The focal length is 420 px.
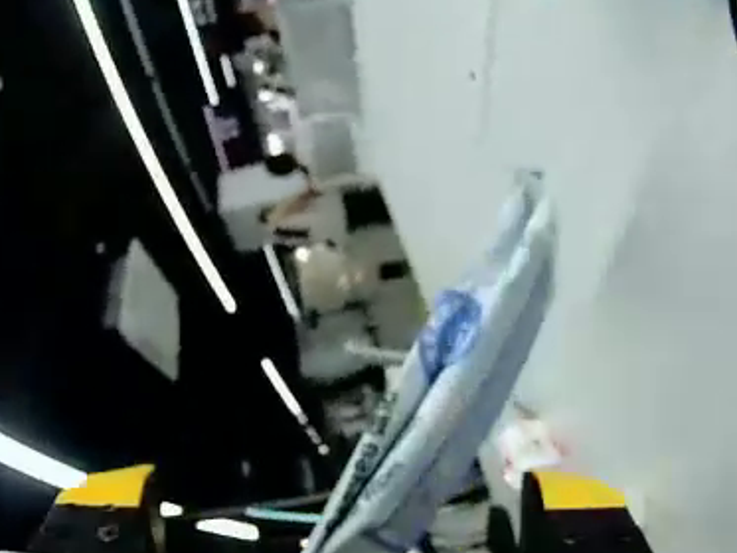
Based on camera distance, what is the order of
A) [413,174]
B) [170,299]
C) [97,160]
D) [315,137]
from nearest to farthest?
[413,174] → [315,137] → [97,160] → [170,299]

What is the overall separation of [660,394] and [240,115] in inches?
136.86

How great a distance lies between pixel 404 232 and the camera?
0.859 metres

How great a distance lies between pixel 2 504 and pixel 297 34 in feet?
7.759

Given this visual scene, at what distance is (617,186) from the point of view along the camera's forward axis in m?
0.201

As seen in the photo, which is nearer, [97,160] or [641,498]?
[641,498]

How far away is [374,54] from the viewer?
2.265ft

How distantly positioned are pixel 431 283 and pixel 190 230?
13.077 feet

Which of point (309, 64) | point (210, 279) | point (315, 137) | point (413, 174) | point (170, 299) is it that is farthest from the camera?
point (210, 279)

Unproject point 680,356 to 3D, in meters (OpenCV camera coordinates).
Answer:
(0.162, 0.039, 0.169)

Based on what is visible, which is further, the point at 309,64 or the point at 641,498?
the point at 309,64

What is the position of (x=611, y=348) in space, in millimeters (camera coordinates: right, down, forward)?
(158, 45, 236)

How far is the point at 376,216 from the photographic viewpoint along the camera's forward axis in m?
3.472

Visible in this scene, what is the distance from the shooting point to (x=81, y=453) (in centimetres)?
202.9

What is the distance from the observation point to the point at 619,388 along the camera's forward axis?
0.230 m

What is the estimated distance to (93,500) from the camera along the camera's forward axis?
0.071 metres

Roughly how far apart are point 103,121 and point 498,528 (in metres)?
3.945

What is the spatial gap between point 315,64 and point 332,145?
160.1 cm

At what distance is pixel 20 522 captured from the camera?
1.280 meters

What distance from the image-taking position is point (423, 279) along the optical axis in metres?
0.779

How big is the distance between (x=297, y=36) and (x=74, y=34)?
10.701 ft

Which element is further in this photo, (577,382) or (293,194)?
(293,194)

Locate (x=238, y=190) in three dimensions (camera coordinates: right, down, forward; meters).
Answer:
(-1.189, -0.800, 3.675)
